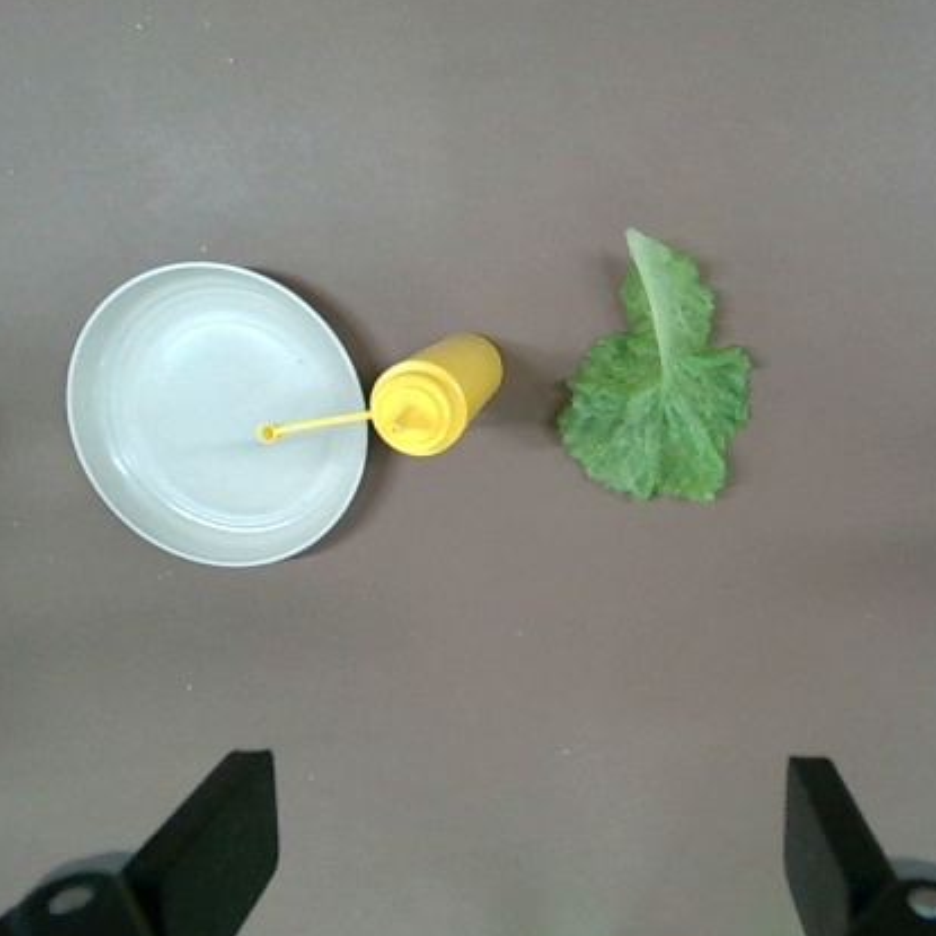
1. In which direction, left or right, would the green lettuce leaf travel across the frame if it were brought toward the middle?
left
2. If the green lettuce leaf were shoved to the left across the picture, would it head toward the edge or the middle?
the middle
3. Viewing the camera frame through a mirror by mistake, on which side of the gripper would the yellow squeeze bottle @ 427,398 seem to be, right or left?
right
